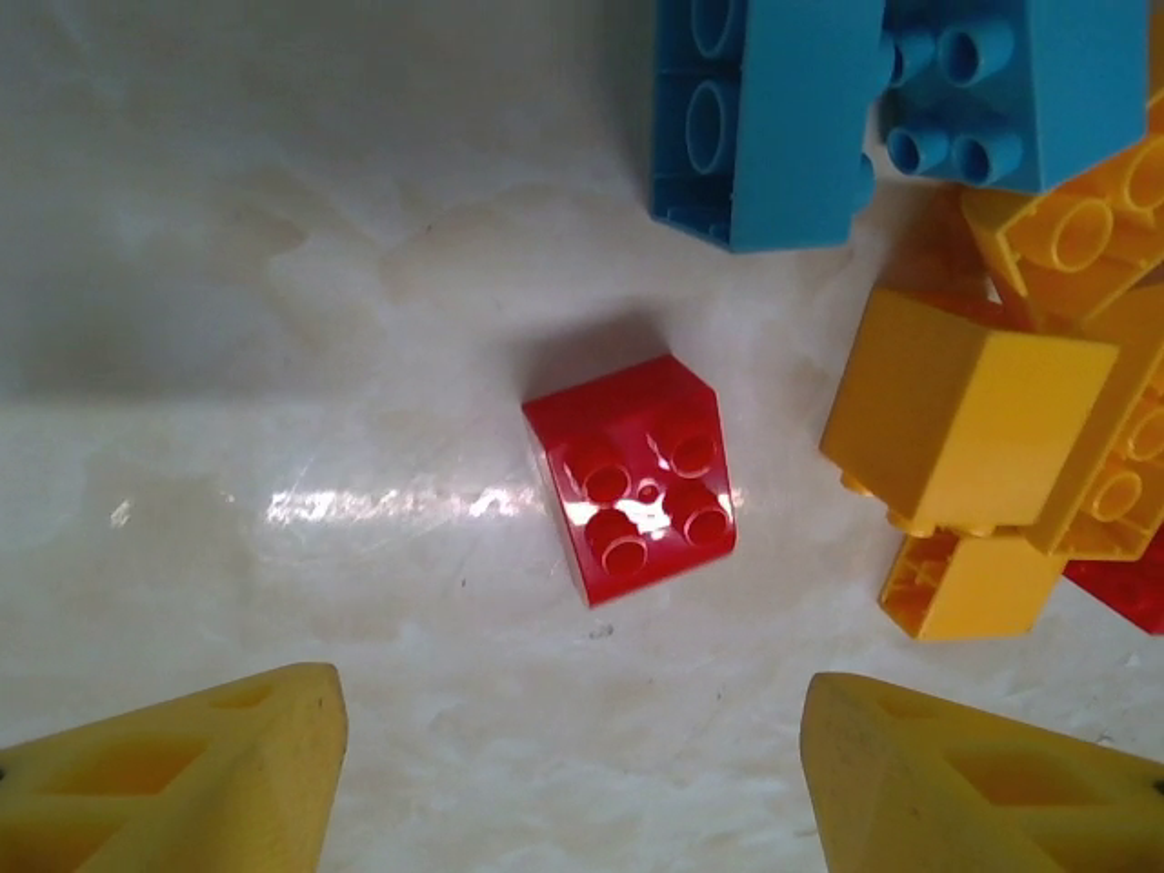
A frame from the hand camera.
(1) Does the single red brick at pixel (633, 479) fit in 17 millimetres of space side to side?
Solution: No
